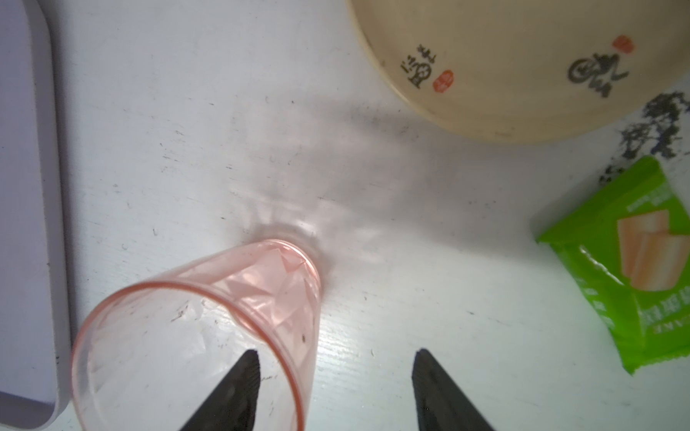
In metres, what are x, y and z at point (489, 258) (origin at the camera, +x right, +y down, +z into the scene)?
(0.074, 0.021, 0.136)

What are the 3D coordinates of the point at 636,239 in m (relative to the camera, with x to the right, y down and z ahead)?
(0.123, 0.009, 0.113)

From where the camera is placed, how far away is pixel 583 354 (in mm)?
140

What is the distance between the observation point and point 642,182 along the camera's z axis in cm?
11.3

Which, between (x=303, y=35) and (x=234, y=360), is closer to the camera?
(x=303, y=35)

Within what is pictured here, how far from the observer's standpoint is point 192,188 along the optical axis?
0.475ft

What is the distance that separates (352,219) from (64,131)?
175 millimetres

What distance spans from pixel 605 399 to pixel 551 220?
98mm

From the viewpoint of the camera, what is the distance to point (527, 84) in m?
0.117

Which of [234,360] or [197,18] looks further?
[234,360]

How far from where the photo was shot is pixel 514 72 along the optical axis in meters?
0.117

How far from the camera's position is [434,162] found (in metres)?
0.131

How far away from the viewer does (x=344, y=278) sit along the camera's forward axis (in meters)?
0.145

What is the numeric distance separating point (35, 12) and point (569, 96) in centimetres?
26.3

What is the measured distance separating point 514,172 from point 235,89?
146 mm

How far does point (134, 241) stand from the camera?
154mm

